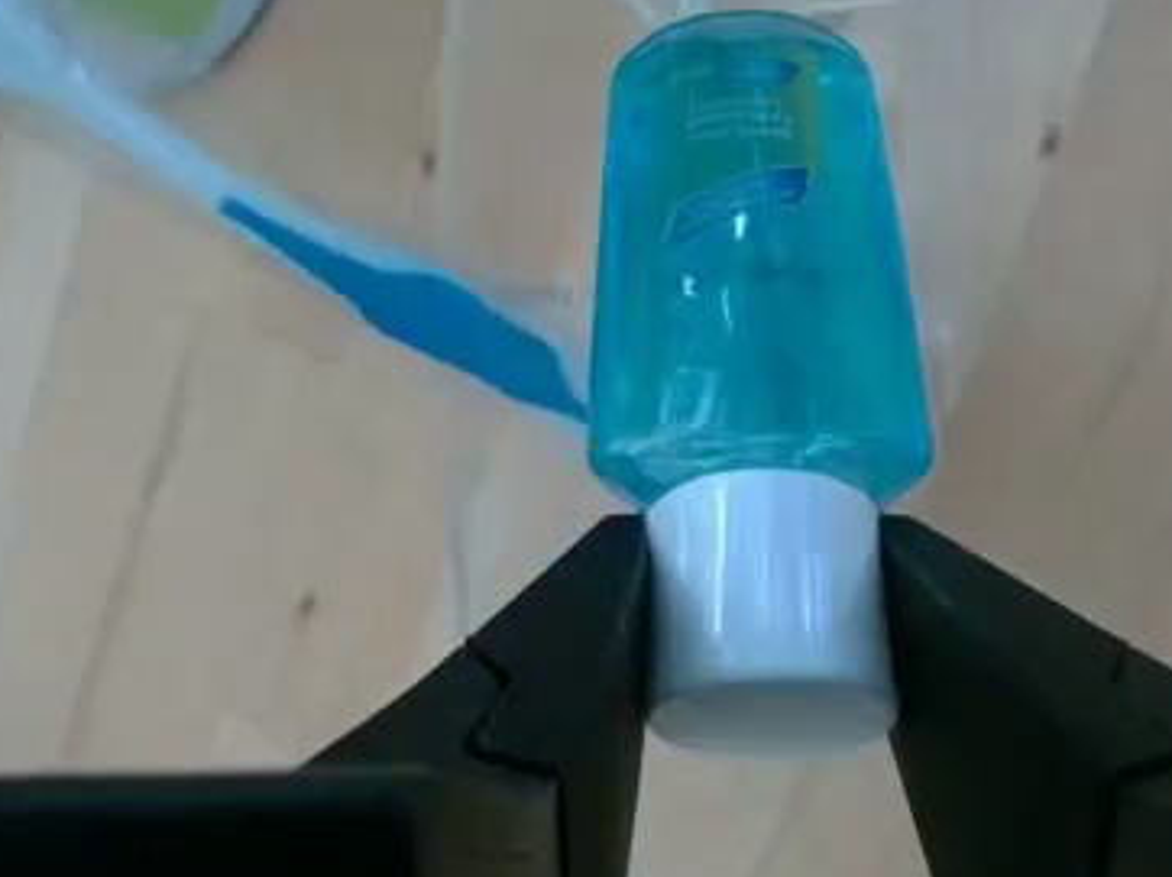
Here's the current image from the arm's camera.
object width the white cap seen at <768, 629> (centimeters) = 2.0
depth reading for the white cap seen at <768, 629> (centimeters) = 8.8
